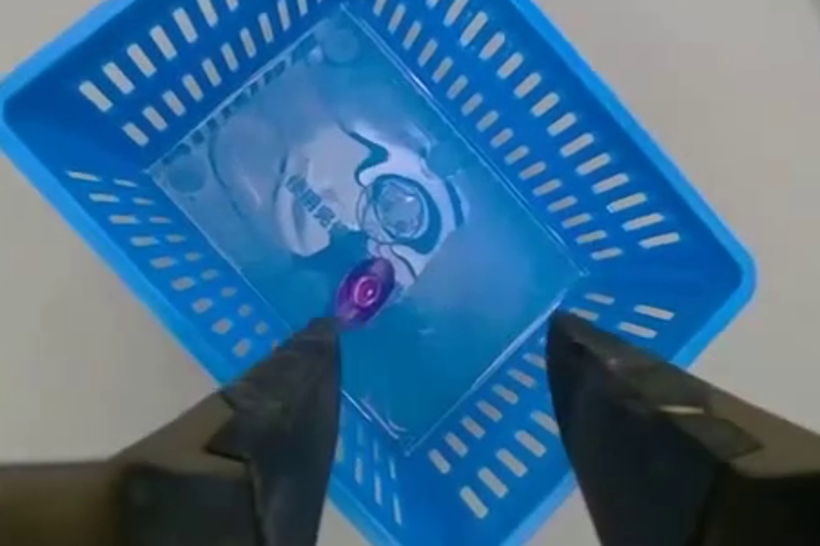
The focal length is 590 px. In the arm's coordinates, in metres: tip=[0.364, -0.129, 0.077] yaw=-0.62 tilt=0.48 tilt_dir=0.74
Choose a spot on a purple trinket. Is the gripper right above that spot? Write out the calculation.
Purple trinket: pixel (365, 291)
Going straight down, the gripper lands at: (390, 335)
Error right in the image: about -0.009 m
Error up in the image: about 0.014 m
Image right, in the arm's axes = (cos(yaw), sin(yaw)) = (cos(-0.62), sin(-0.62)) = (0.814, -0.581)
Image up, in the arm's axes = (-sin(yaw), cos(yaw)) = (0.581, 0.814)
Move = error right * image right + error up * image up = -0.009 * (0.814, -0.581) + 0.014 * (0.581, 0.814) = (0.001, 0.017) m
New position = tip + move = (0.364, -0.129) + (0.001, 0.017) = (0.365, -0.112) m
Length of the move = sqrt(0.001^2 + 0.017^2) = 0.017 m
Lined up (within 0.02 m)? 0.017 < 0.02, so yes
